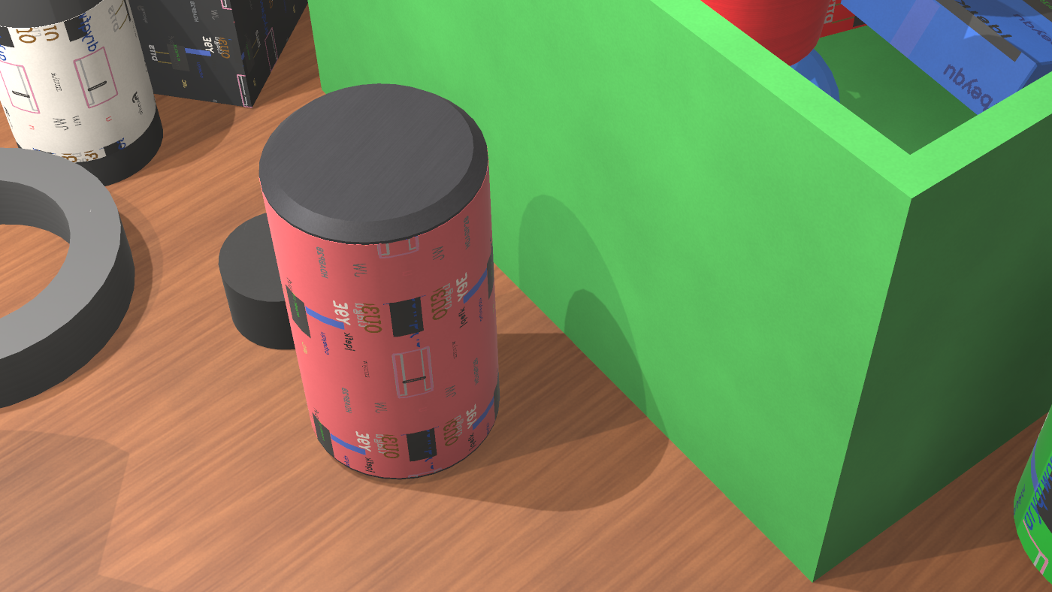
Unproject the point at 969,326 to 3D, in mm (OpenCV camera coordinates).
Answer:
(123, 8, 402)

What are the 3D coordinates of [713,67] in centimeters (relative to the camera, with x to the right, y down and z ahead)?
(4.8, -5.8, 37.0)

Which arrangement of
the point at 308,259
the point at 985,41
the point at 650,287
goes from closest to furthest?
1. the point at 308,259
2. the point at 650,287
3. the point at 985,41

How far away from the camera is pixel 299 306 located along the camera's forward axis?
43.0 cm

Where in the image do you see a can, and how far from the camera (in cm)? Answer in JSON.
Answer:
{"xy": [388, 275], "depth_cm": 40.5}

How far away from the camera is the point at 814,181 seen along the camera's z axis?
357mm

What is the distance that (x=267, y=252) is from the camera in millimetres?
518

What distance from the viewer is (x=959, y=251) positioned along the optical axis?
365 mm

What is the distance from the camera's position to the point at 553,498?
47.9 centimetres

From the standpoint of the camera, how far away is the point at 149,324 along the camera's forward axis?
53.2 cm

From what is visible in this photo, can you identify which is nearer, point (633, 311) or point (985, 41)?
point (633, 311)

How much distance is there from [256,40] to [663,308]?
242mm

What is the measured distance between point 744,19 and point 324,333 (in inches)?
6.21

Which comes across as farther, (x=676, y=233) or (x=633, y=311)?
(x=633, y=311)

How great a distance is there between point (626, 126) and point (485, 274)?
0.06 meters

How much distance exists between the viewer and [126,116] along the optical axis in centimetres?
56.6

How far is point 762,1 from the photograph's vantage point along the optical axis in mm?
433

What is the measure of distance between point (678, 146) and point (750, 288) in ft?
0.15
